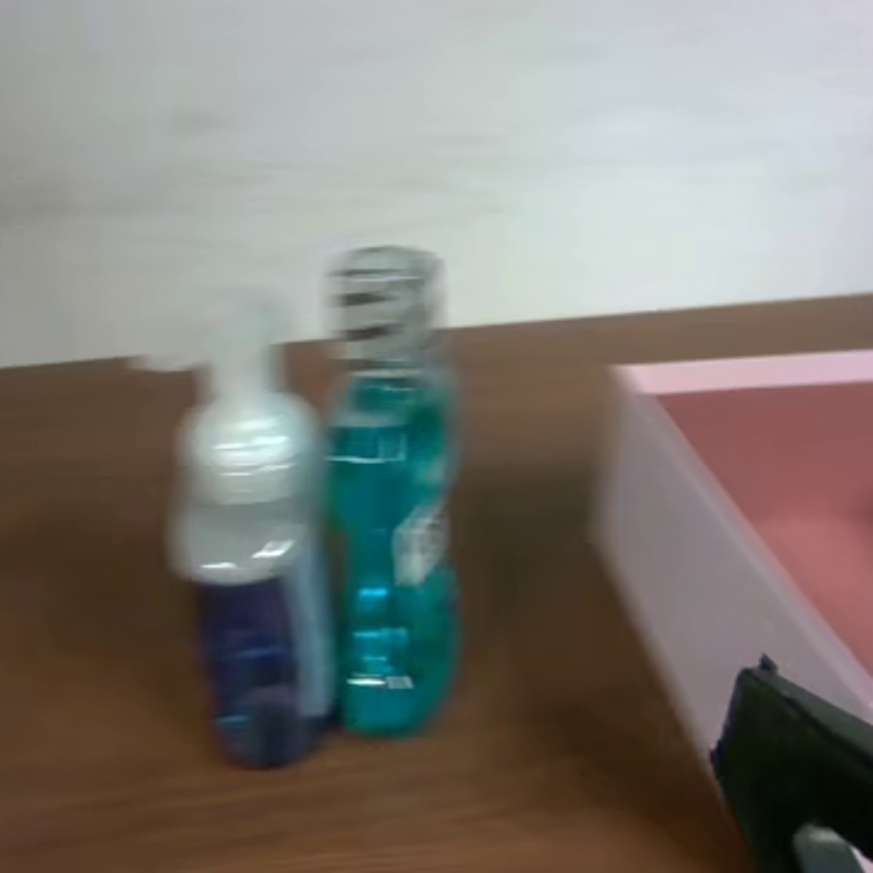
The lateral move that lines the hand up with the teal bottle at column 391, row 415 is 1.4 cm right.
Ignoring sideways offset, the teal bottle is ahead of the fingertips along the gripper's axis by 15.5 cm.
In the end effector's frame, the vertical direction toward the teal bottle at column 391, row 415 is down.
